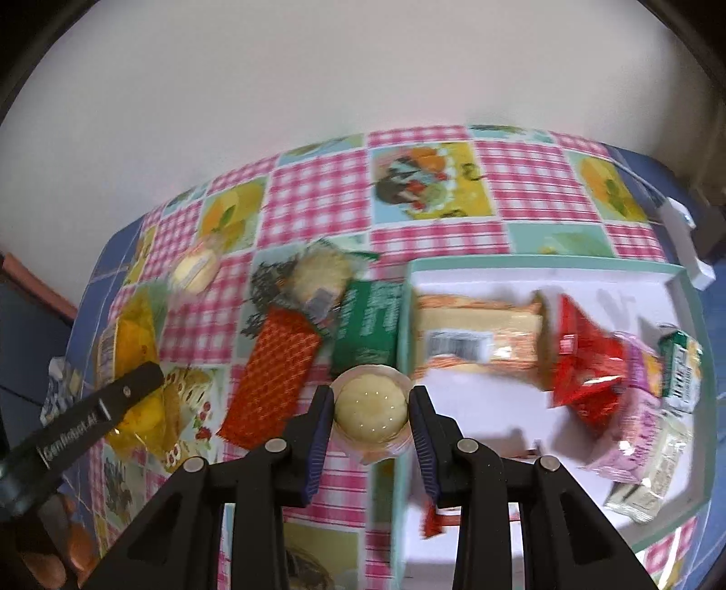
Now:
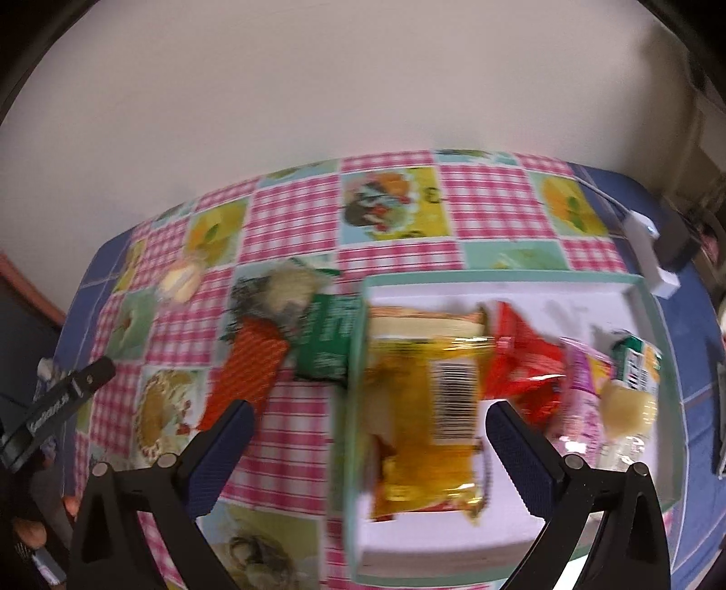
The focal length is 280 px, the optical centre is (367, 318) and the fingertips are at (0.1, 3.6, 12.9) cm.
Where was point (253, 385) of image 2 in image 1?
[281, 385]
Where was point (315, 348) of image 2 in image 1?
[354, 343]
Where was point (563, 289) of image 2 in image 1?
[611, 277]
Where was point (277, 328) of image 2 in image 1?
[307, 319]
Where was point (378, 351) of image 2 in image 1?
[430, 347]
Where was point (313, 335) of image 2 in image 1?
[350, 328]
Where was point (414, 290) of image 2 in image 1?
[463, 276]
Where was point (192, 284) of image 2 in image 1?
[208, 272]
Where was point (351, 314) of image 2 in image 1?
[395, 304]
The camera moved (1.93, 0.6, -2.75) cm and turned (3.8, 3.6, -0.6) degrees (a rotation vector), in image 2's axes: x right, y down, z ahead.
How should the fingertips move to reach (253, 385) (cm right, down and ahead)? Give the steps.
Match in image 1: (281, 385)
Lens distortion: too large to triangulate
Depth by eye ≈ 21.9 cm
Right of the camera ≈ -9.7 cm
Down from the camera ≈ 5.7 cm
Offset = (right, down, depth) - fingertips = (-9.7, 5.7, 21.9) - (0.1, 3.6, 12.9) = (-9.8, 2.1, 9.0) cm
Would closing now pinch that exact spot? no
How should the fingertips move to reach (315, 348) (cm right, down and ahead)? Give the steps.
Match in image 1: (354, 343)
Lens distortion: small
Without the rotation = (354, 343) rotated by (-3.8, -3.6, 0.6) degrees = (336, 362)
Disparity in x = 336 - 315 = 21 px
Pixels from centre = 336 - 367 = -31 px
Depth = (focal length × move right - pixels from centre × move ahead) / disparity = (280 × 1.93 - (-31) × (-2.75)) / 21 = (540.4 - 85.25) / 21 = 455.15 / 21 = 21.7 cm
Right of the camera = (x - centre x) × depth / focal length = (315 - 367) × 21.7 / 280 = -4.0 cm
Down from the camera = (y - centre y) × depth / focal length = (348 - 318) × 21.7 / 280 = 2.3 cm
Offset = (right, down, depth) - fingertips = (-4.0, 2.3, 21.7) - (0.1, 3.6, 12.9) = (-4.1, -1.3, 8.8) cm
Would closing now pinch that exact spot? no
